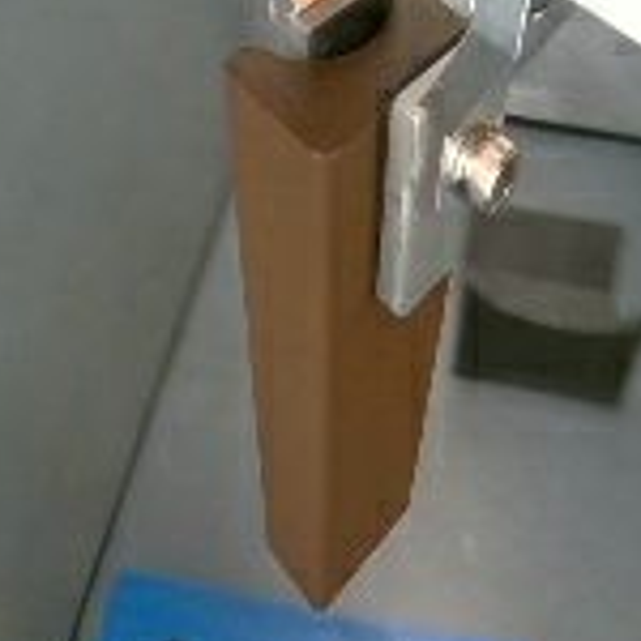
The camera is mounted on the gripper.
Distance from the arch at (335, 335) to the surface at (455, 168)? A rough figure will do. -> As the crow flies, the surface at (455, 168) to the arch at (335, 335) is 4 cm.
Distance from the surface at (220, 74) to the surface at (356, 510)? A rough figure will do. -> As the crow flies, the surface at (356, 510) to the surface at (220, 74) is 48 cm.
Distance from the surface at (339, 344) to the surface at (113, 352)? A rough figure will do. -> As the crow flies, the surface at (113, 352) to the surface at (339, 344) is 35 cm.
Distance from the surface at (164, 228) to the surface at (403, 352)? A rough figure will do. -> As the crow flies, the surface at (403, 352) to the surface at (164, 228) is 39 cm.
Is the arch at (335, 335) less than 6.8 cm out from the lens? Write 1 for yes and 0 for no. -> 0
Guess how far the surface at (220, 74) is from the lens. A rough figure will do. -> The distance from the camera to the surface at (220, 74) comes out to 62 cm.
